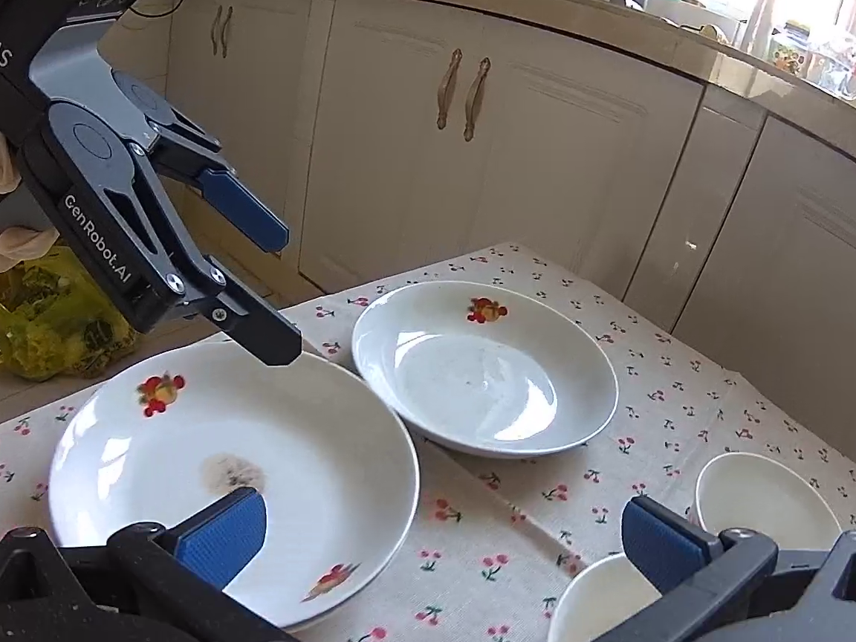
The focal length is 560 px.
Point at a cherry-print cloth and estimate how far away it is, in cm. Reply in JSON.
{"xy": [499, 537], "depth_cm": 28.8}
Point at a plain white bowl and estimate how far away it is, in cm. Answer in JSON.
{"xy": [743, 490], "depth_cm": 30.1}
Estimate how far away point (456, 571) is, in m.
0.267
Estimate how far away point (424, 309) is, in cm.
41.8
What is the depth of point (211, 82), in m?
1.293
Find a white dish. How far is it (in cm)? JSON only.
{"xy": [491, 372], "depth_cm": 39.9}
